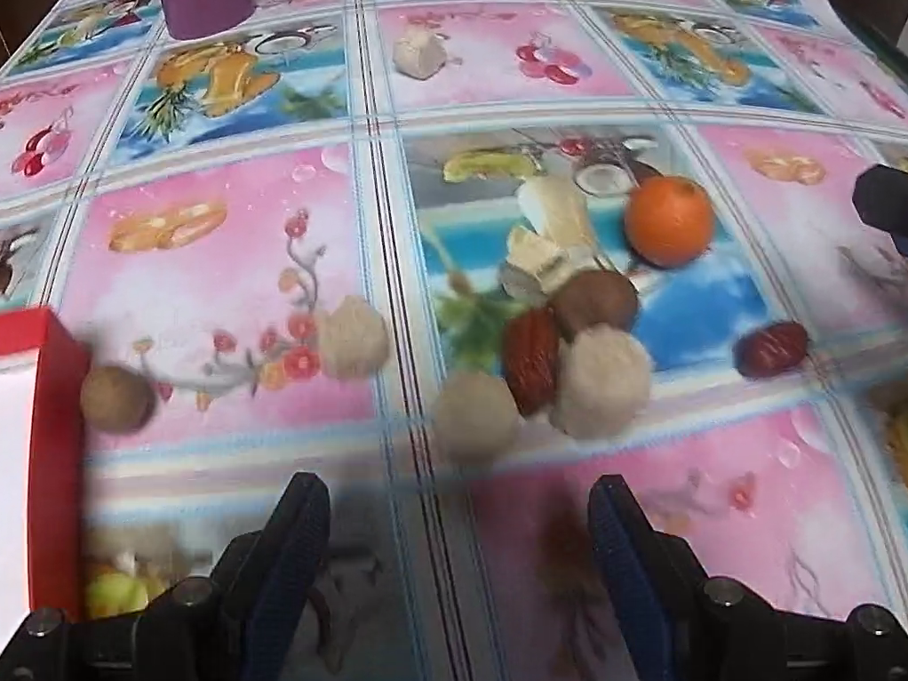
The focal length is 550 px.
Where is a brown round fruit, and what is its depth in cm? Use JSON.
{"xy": [596, 301], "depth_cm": 15.6}
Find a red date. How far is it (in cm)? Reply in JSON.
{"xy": [532, 359], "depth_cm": 15.3}
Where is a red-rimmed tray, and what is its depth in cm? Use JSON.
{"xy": [61, 452], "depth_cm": 12.6}
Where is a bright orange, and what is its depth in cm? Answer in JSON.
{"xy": [670, 221], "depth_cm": 17.0}
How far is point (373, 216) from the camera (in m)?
0.20
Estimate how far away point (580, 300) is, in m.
0.16
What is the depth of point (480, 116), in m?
0.23
